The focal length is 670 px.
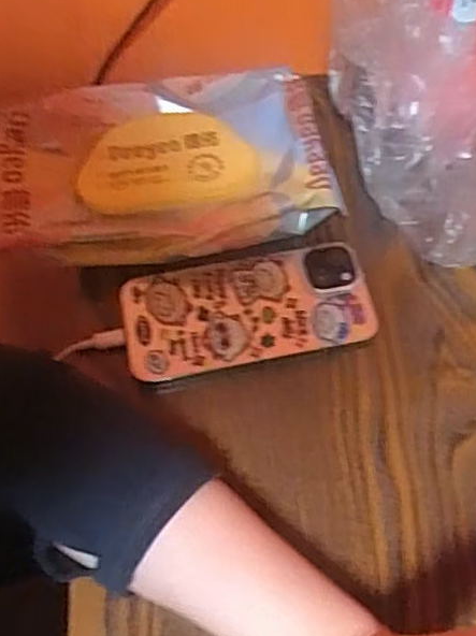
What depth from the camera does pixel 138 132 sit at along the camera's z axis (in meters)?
0.454

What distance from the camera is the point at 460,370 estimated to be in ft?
1.299

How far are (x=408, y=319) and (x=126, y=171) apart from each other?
0.659 ft

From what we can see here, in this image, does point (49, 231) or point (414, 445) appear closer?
point (414, 445)

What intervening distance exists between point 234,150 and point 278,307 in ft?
0.360

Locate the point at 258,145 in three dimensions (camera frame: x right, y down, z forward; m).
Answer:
(0.014, -0.112, 0.450)

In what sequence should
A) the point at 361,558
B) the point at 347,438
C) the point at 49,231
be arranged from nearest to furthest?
the point at 361,558 → the point at 347,438 → the point at 49,231

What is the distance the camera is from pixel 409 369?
0.398m

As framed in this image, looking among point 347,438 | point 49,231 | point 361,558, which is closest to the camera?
point 361,558

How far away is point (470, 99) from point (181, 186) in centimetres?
18.9

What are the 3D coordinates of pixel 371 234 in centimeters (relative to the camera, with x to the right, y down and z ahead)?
(9.1, -5.7, 45.9)

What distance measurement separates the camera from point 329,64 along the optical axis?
18.02 inches

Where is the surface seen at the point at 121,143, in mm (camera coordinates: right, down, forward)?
(-74, -112, 449)

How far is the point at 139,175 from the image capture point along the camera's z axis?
0.434 metres

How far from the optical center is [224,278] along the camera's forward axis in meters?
0.422

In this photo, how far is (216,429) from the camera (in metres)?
0.379

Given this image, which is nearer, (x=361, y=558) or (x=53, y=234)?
(x=361, y=558)

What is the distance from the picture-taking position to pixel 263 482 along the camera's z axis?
1.192 ft

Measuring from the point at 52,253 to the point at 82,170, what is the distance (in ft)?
0.194

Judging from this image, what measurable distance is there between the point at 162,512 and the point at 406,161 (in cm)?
26.5

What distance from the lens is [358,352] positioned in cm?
40.1

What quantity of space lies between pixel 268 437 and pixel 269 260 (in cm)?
11.7
